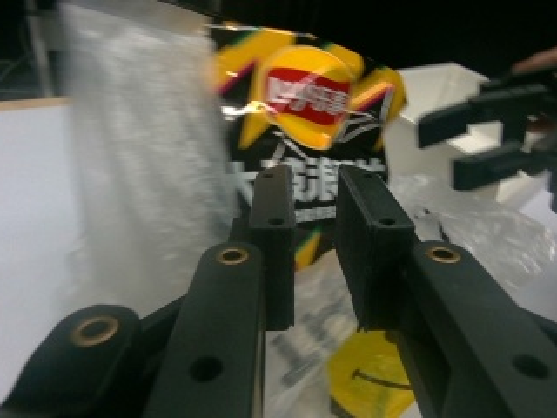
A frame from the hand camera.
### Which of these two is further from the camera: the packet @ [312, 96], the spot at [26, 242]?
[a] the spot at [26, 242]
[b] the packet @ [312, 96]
a

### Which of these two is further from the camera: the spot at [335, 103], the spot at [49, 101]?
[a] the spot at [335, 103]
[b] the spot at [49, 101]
b

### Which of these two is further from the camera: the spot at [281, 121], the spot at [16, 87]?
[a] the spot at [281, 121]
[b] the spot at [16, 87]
b

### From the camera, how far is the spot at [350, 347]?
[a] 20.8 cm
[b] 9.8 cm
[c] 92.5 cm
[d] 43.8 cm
a

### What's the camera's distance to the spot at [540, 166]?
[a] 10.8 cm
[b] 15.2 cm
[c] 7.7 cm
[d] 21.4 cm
d

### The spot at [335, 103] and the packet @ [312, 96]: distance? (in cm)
1.4 cm

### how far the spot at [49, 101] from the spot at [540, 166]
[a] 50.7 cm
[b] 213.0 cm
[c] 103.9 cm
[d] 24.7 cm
a

